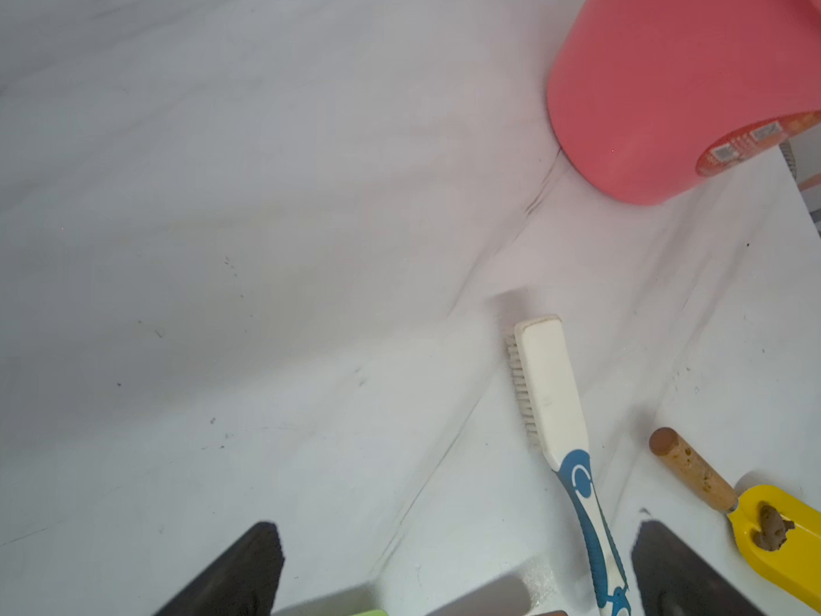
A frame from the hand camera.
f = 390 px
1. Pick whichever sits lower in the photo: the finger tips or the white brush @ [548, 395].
the finger tips
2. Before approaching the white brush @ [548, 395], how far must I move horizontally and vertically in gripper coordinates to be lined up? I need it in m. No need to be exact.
right 0.06 m and down 0.06 m
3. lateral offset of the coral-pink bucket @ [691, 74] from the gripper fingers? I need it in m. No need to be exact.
right 0.13 m
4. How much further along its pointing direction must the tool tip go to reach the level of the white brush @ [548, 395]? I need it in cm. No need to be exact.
14 cm
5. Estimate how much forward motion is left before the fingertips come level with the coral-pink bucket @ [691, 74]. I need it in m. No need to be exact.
0.19 m
